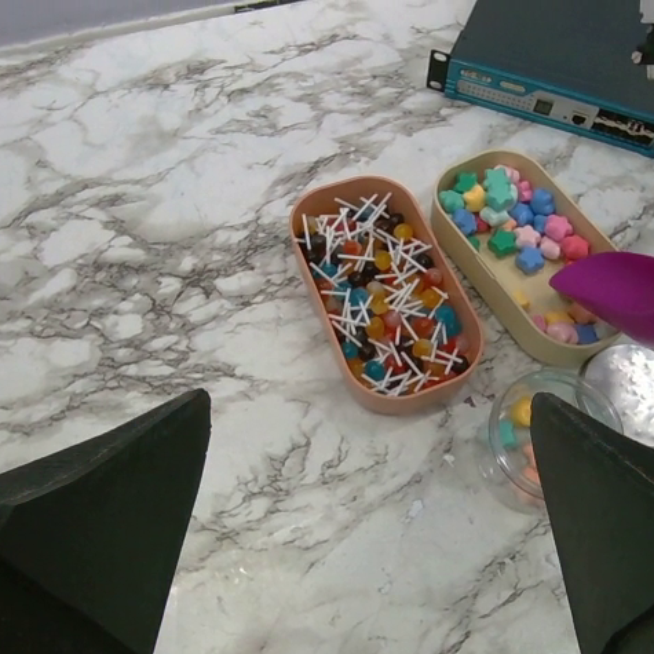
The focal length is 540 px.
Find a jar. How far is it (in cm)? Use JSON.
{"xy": [504, 453], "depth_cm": 37.3}
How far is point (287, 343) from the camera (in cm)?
41.5
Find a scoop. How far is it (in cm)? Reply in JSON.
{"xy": [639, 292], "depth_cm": 33.9}
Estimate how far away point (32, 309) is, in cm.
41.5
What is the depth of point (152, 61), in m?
0.544
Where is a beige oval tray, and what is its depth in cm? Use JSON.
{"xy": [317, 203], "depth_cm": 43.0}
